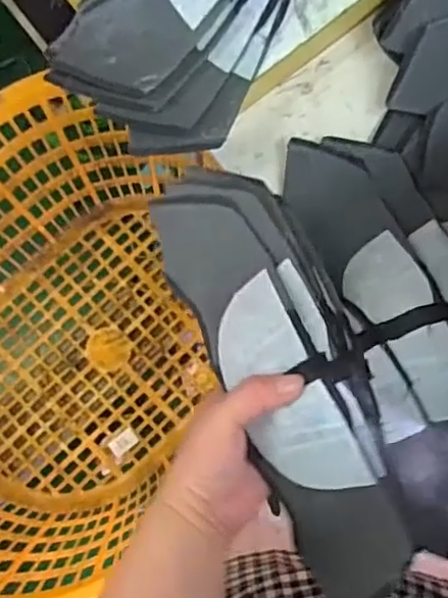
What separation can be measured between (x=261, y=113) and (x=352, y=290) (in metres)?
0.164

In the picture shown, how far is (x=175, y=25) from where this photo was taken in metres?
0.466

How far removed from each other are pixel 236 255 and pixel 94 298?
54.6cm

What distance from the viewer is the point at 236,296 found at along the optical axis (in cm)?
43.5

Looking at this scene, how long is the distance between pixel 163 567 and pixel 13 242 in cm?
65.2

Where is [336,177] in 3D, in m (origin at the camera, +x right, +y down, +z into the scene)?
(0.087, -0.092, 0.496)

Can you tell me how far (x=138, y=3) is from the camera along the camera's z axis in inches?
18.46

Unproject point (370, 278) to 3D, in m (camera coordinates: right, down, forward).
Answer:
(0.108, -0.014, 0.467)

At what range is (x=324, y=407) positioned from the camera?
15.42 inches

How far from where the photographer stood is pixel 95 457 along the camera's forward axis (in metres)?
0.927

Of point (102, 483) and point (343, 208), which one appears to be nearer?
point (343, 208)

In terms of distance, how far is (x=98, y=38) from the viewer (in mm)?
468

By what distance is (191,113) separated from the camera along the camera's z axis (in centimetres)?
47.1

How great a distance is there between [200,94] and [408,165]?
16.9 centimetres

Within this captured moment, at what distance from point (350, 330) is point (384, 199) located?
0.123 meters

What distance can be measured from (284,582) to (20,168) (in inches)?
22.19

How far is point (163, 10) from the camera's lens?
1.530 ft

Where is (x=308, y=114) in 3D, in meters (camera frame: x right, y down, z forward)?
(0.068, -0.145, 0.519)

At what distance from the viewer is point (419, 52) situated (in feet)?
1.592
